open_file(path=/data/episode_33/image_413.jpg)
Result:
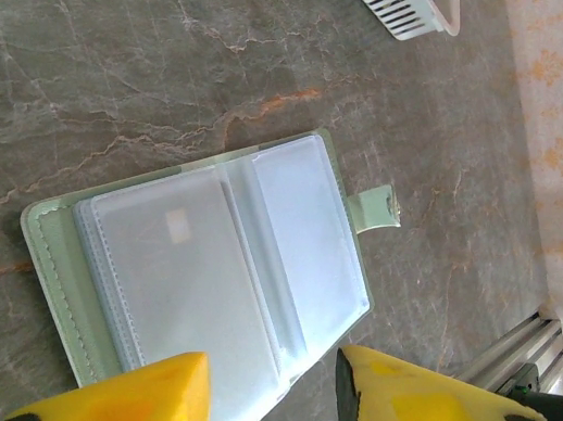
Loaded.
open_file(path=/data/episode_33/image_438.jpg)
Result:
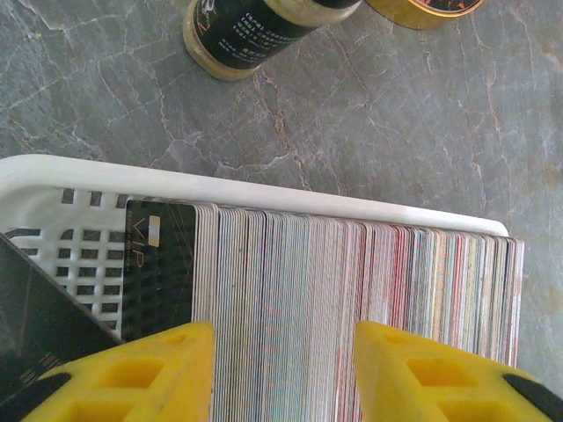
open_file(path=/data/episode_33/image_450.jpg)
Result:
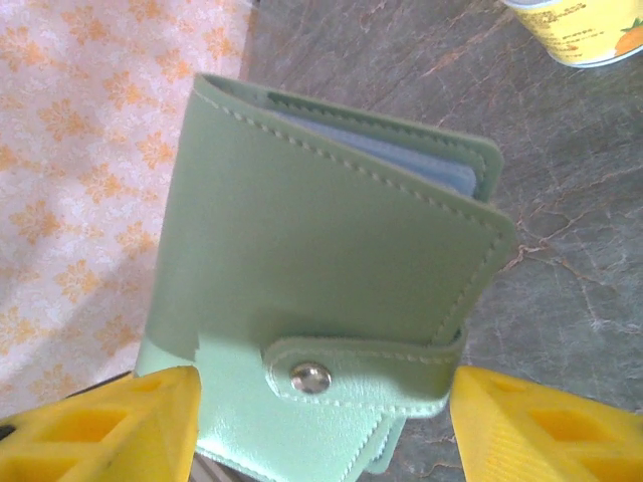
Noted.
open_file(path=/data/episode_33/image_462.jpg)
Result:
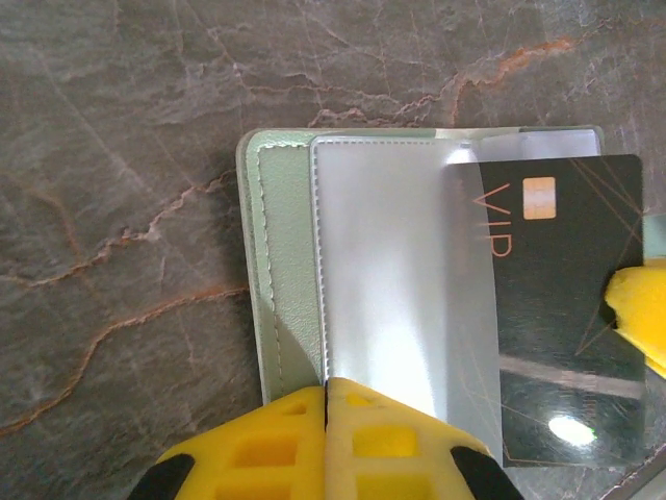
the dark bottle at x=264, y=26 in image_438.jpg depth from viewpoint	113mm
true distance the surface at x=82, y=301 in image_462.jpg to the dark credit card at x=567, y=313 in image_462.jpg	117mm
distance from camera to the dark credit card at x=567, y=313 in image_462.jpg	112mm
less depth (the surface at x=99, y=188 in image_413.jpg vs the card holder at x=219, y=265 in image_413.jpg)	the surface at x=99, y=188 in image_413.jpg
